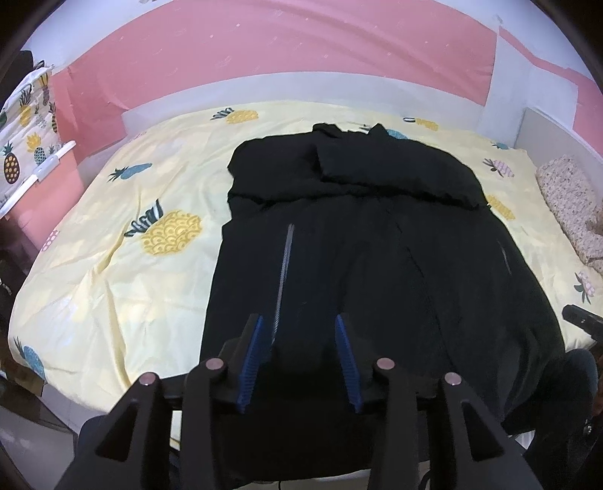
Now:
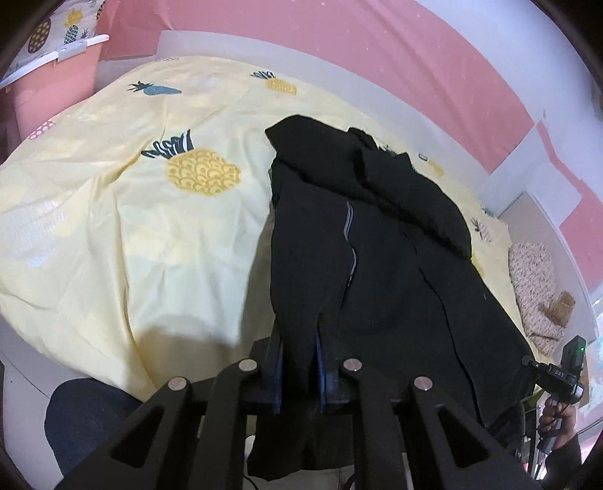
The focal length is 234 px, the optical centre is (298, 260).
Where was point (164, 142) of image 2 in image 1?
[140, 218]
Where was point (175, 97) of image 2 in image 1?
[145, 173]
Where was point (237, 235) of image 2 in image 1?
[197, 280]
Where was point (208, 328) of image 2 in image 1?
[177, 364]
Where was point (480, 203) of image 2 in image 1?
[489, 140]
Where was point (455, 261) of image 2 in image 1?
[463, 216]
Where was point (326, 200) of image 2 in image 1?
[274, 215]
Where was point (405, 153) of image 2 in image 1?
[378, 125]
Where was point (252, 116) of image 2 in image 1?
[214, 160]
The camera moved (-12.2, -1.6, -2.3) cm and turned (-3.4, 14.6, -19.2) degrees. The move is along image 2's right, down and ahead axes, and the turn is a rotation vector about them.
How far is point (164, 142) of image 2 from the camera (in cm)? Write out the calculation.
In image 1: (140, 218)
Lens distortion: too large to triangulate
Estimated depth: about 29.8 cm
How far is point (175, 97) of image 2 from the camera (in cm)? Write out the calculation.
In image 1: (145, 173)
Lens distortion: too large to triangulate
Estimated depth: about 38.7 cm
